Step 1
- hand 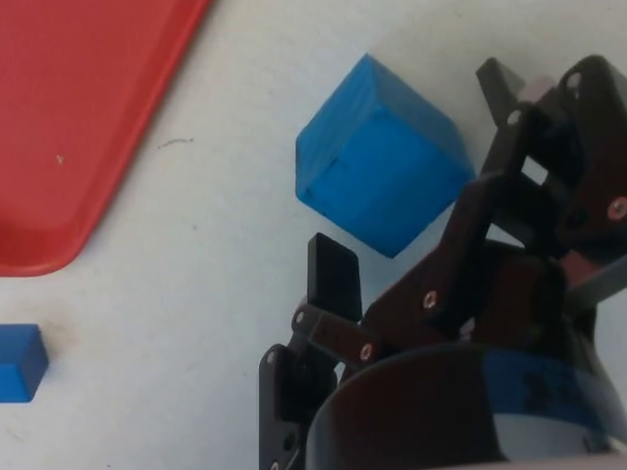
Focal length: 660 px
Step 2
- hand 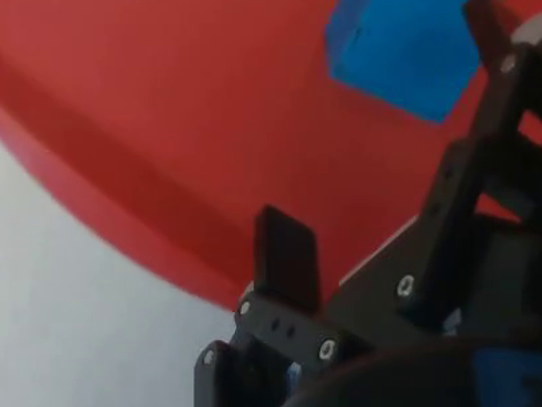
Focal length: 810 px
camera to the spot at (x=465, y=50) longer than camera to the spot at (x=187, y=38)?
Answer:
no
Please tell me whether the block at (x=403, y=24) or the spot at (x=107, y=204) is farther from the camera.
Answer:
the spot at (x=107, y=204)
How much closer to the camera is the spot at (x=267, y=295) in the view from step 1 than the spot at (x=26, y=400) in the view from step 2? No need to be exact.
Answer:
144 mm
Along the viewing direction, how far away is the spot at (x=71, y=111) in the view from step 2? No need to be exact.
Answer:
around 365 mm
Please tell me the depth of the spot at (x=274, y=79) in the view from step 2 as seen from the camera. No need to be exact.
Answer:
around 359 mm
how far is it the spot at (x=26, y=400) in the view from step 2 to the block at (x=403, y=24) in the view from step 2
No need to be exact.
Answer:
around 324 mm
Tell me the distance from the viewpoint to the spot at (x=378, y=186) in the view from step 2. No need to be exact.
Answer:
around 391 mm
